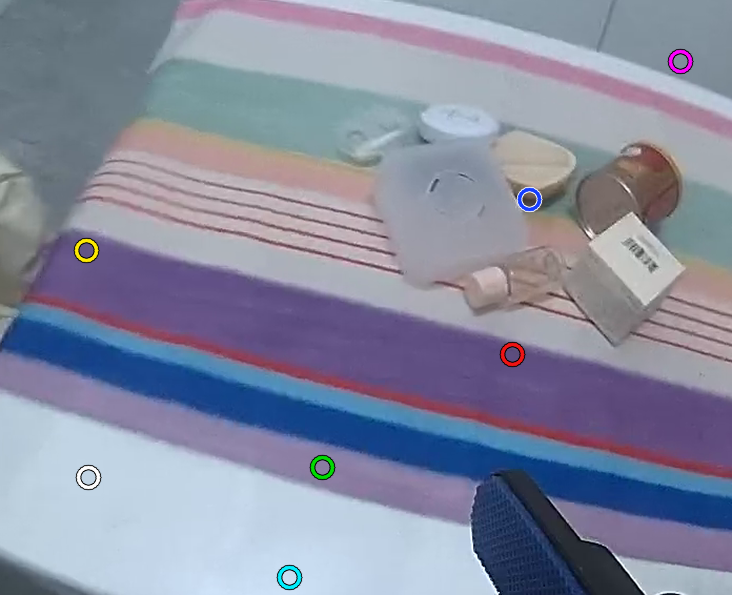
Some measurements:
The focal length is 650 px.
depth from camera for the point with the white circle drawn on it 28.6 cm.
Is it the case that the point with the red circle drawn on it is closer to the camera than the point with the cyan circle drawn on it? no
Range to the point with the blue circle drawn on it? The point with the blue circle drawn on it sits about 43.5 cm away.
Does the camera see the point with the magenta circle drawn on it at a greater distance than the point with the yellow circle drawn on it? yes
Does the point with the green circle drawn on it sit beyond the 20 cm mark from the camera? yes
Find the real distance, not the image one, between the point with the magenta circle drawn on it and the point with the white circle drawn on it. About 135.9 cm apart.
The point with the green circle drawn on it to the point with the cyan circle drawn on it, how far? Roughly 5.7 cm in a straight line.
